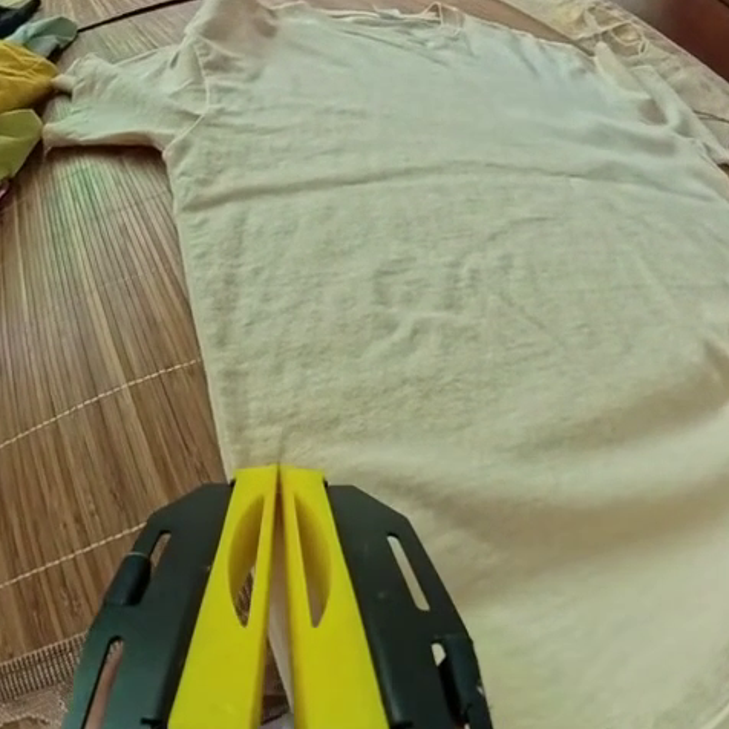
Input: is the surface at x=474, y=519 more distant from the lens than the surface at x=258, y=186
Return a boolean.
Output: False
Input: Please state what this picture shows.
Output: The picture shows a short-sleeved shirt laid out on a brown slatted mat, with a gripper positioned at its edge.
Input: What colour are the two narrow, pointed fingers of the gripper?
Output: Bright yellow.
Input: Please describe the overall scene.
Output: A pale garment lies spread out, slightly wrinkled, on a brown mat made of thin slats with lines of light stitching. A gripper reaches in from the bottom of the view, its fingers close together over the garment's edge. Other pieces of fabric, some of them yellow and green, are visible in the upper left corner.
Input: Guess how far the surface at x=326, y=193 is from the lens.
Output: 34.2cm
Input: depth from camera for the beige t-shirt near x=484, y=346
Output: 28.1cm
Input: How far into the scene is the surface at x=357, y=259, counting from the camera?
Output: 30.6cm
